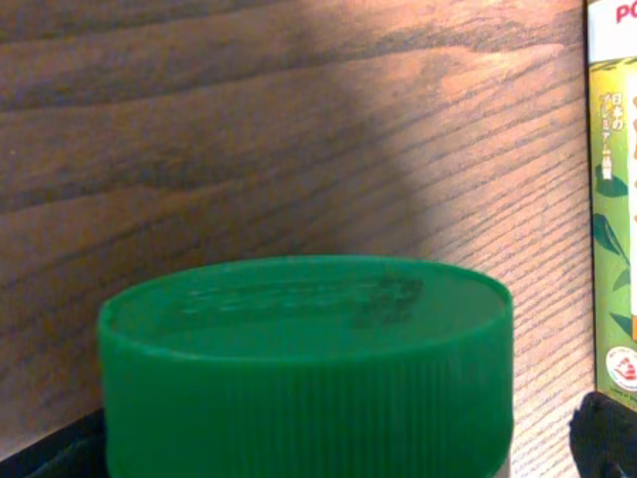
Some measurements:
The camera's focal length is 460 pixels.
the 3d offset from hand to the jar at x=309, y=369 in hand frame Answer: 0.005 m to the left, 0.036 m up and 0.027 m back
